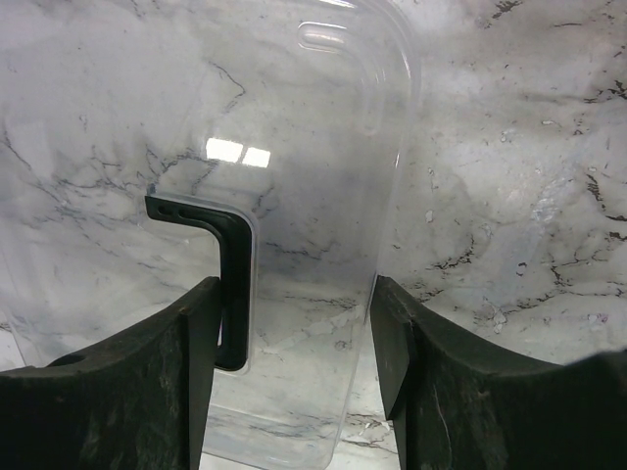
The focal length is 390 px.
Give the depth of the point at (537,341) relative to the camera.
15.7 centimetres.

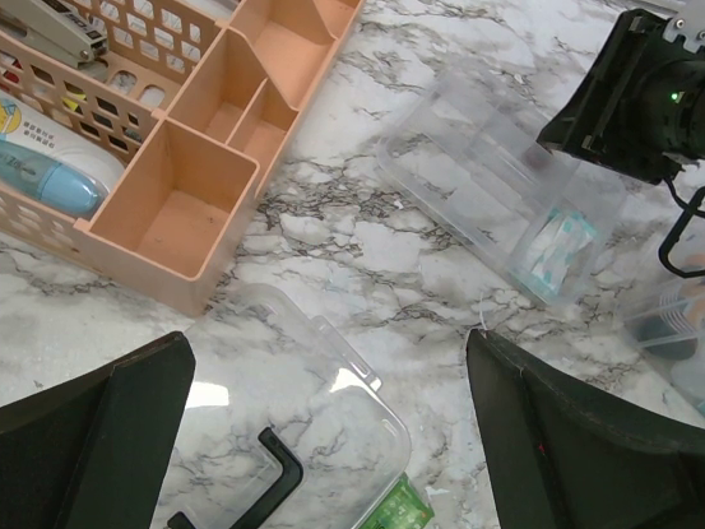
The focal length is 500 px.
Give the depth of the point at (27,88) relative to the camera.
32.3 centimetres.

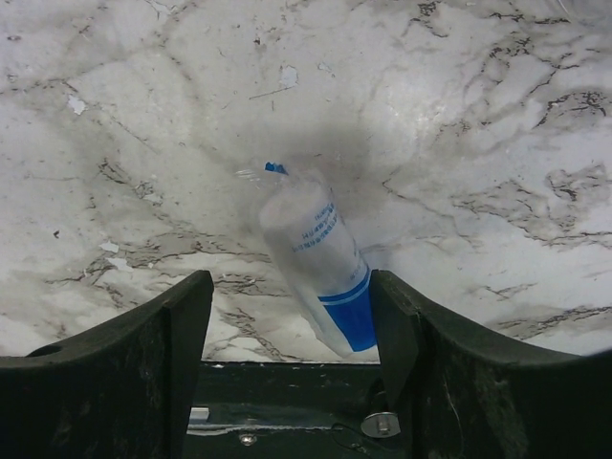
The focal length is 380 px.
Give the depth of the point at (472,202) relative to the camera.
16.8 centimetres.

